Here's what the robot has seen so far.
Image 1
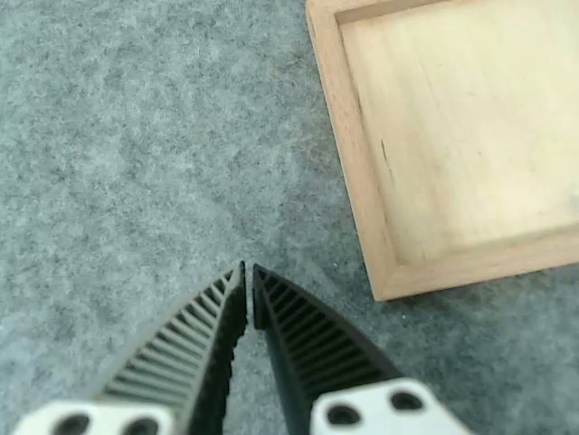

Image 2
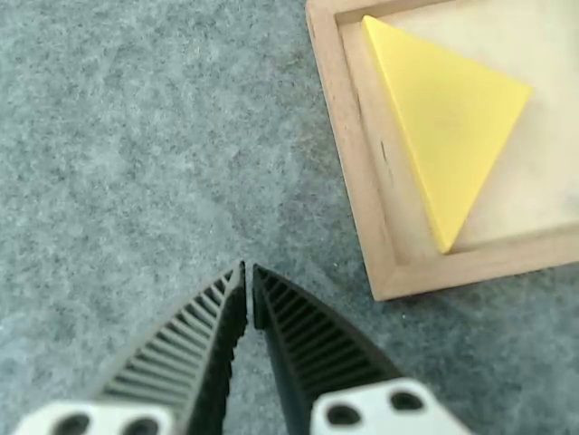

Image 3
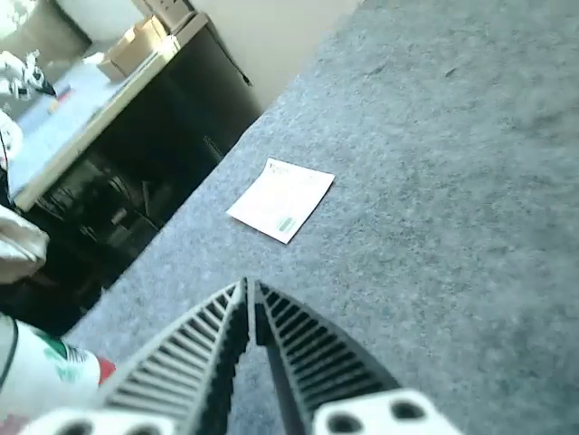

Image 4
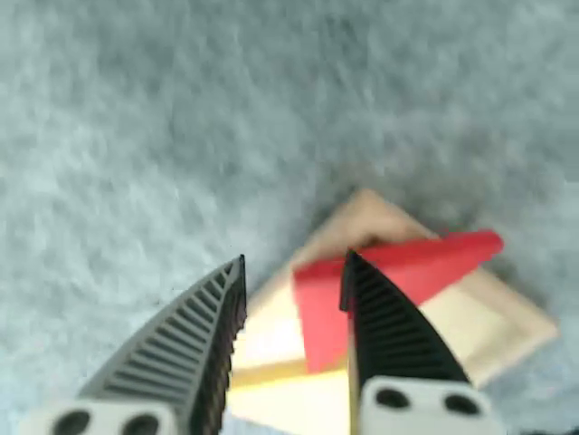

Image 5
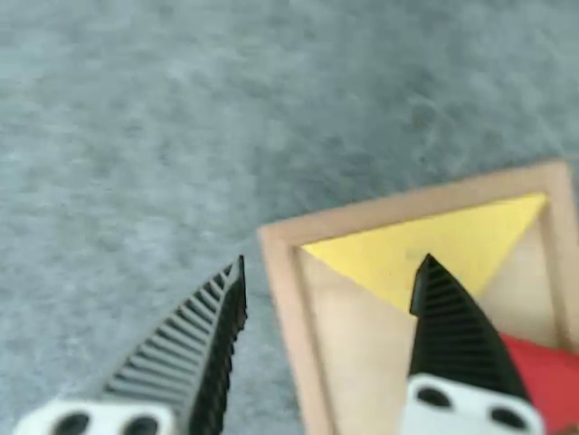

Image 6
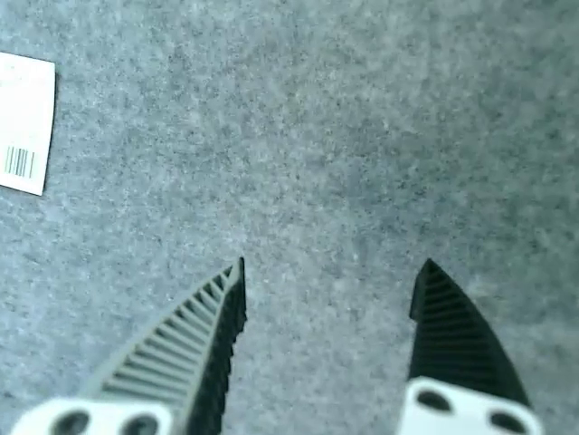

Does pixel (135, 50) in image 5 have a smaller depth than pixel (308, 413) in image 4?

Yes.

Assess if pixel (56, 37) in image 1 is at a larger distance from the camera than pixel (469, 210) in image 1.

Yes.

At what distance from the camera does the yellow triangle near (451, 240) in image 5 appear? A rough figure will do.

16 centimeters.

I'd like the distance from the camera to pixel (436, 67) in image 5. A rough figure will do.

16 centimeters.

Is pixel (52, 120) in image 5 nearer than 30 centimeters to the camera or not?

Yes.

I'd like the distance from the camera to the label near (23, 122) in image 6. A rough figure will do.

20 centimeters.

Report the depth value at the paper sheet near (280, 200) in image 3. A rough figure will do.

33 centimeters.

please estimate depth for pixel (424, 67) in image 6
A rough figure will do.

16 centimeters.

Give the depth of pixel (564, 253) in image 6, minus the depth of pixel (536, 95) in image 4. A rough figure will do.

3 centimeters.

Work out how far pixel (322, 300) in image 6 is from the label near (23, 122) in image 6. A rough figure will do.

17 centimeters.

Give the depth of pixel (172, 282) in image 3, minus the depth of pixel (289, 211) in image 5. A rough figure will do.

17 centimeters.

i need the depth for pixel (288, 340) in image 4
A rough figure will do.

17 centimeters.

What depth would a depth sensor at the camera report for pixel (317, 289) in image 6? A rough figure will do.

18 centimeters.

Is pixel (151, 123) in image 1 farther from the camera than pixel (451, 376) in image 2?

Yes.

